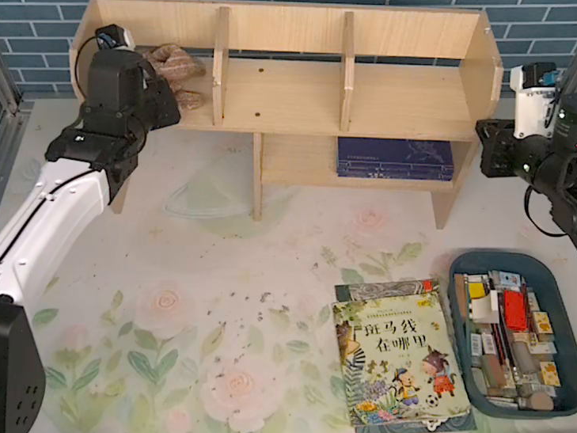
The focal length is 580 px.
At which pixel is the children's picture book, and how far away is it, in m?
(405, 378), 0.853 m
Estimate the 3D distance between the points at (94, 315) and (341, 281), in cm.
40.1
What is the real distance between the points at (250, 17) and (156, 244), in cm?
42.4
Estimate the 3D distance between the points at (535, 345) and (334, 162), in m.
0.405
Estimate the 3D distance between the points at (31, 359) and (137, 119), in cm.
31.2
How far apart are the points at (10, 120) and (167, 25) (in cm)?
55.3
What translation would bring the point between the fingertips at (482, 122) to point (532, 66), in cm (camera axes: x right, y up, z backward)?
1.7, 6.3, 11.8
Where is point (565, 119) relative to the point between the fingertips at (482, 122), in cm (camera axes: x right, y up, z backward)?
1.5, -0.6, 20.0
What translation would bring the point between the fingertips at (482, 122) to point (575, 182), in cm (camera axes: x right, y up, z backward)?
1.9, -7.2, 21.0
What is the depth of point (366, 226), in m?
1.035
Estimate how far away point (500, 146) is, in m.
0.720
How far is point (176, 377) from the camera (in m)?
0.866
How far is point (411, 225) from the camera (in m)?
1.038
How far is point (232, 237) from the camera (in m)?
1.018
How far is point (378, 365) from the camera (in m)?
0.866
